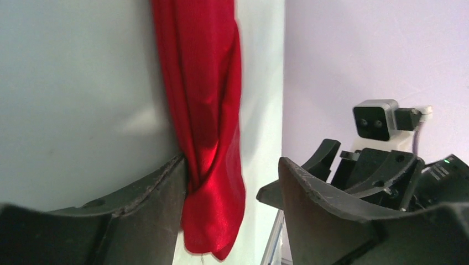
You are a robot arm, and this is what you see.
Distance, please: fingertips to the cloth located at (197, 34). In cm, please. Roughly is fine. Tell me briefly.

I'd put it at 8 cm.

